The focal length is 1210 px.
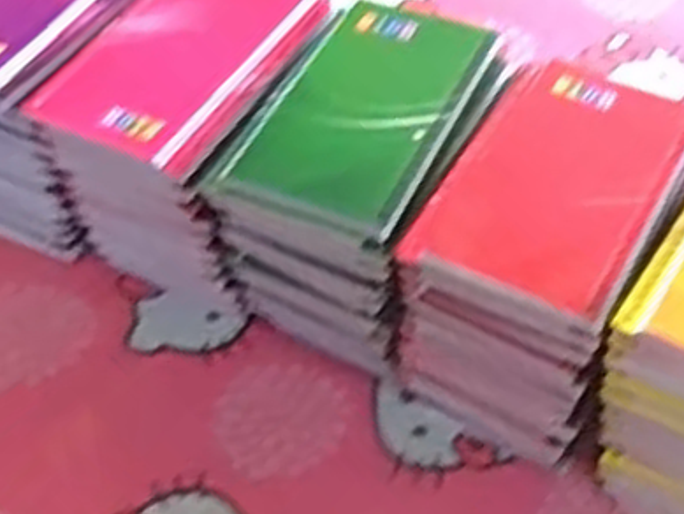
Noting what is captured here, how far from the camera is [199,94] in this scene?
59.1cm

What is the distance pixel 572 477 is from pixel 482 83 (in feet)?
0.638

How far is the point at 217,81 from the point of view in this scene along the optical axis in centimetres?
59.5

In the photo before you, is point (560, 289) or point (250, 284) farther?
point (250, 284)

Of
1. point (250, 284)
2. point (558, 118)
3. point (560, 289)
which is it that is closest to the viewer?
point (560, 289)

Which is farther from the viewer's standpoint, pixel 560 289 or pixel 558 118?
pixel 558 118

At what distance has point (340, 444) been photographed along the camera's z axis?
23.97 inches

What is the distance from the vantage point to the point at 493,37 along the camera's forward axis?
585 millimetres

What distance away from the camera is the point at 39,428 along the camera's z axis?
64.3cm

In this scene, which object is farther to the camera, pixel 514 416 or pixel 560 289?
pixel 514 416

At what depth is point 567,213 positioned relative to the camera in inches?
20.32

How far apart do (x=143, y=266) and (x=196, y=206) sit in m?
0.101

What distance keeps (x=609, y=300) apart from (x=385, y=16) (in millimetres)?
202

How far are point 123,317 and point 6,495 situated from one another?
0.347 feet

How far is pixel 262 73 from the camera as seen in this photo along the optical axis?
60.1cm

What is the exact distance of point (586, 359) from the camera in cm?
50.3

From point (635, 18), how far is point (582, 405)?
0.337m

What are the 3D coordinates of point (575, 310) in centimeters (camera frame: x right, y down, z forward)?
(9.5, 2.2, 48.8)

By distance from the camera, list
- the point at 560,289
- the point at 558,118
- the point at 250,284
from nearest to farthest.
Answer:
the point at 560,289, the point at 558,118, the point at 250,284

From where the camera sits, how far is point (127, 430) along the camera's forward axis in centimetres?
63.3

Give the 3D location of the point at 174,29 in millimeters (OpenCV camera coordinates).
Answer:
(-84, -115, 621)

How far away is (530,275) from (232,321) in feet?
0.692

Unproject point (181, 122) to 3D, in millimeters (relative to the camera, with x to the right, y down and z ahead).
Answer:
(-75, -64, 584)
